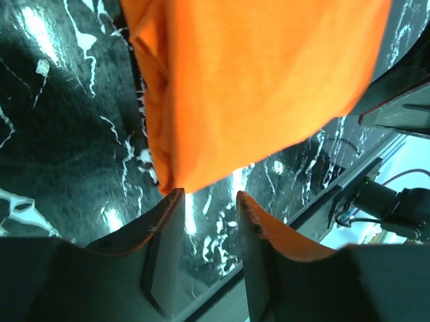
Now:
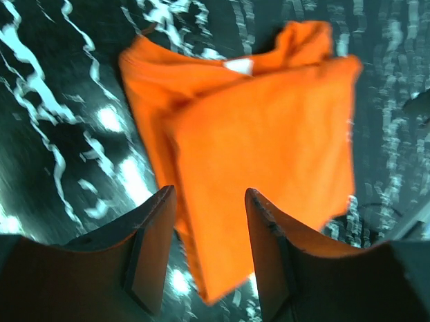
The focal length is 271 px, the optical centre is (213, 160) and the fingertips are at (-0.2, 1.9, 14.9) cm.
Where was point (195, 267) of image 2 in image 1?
[157, 136]
